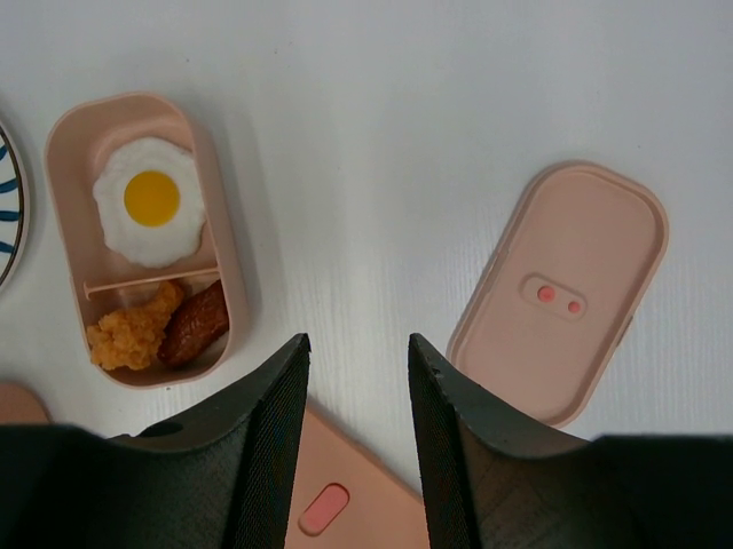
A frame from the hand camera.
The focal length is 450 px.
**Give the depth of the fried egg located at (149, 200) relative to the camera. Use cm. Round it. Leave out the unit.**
32

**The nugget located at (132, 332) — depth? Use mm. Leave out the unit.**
276

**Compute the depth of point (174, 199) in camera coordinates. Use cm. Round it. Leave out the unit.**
32

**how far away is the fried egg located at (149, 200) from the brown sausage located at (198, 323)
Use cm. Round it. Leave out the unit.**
10

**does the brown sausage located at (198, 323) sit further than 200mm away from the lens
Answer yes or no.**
Yes.

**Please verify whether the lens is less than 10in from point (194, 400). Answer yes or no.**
No.

